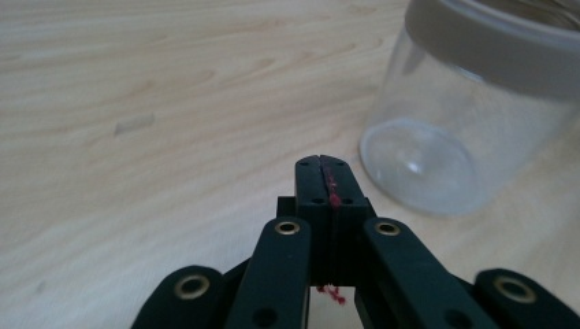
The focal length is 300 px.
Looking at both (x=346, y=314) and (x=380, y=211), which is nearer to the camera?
(x=346, y=314)

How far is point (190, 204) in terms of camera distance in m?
0.143

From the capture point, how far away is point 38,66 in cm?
20.0

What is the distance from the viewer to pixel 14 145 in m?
0.154

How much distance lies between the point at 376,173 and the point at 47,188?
0.543 ft

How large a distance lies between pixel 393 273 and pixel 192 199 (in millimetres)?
111

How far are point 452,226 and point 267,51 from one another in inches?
7.38

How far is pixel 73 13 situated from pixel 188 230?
243 millimetres

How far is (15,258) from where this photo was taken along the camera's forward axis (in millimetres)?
118

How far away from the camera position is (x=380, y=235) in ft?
0.231

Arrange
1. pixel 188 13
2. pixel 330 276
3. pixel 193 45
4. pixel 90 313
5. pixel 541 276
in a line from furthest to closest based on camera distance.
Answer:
1. pixel 188 13
2. pixel 193 45
3. pixel 541 276
4. pixel 90 313
5. pixel 330 276

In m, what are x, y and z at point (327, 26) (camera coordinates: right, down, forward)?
(0.036, -0.135, 0.290)

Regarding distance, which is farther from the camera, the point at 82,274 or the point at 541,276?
the point at 541,276

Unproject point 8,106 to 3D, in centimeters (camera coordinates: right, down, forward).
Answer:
(-16.4, -3.4, 17.2)

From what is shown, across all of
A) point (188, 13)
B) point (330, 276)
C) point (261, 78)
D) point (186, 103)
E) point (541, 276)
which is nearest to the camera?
point (330, 276)

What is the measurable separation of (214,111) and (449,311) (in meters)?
0.170

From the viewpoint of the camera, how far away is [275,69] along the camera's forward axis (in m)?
0.229

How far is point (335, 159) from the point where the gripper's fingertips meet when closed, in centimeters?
1.2

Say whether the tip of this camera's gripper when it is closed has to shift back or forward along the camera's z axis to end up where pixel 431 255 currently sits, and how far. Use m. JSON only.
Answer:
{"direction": "back", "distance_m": 0.051}

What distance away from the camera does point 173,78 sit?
0.678 ft

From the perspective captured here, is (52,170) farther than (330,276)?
Yes

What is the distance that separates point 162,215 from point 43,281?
0.048 metres

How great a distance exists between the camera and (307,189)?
0.088 m

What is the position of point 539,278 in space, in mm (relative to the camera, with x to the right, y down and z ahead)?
(115, 53, 136)

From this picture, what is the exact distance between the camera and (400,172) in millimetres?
159

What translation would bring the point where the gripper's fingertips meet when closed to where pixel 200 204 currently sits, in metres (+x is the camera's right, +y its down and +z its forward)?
(-0.053, 0.012, 0.030)

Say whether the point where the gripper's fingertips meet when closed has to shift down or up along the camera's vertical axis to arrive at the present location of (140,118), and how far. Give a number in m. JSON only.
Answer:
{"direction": "up", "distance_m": 0.035}
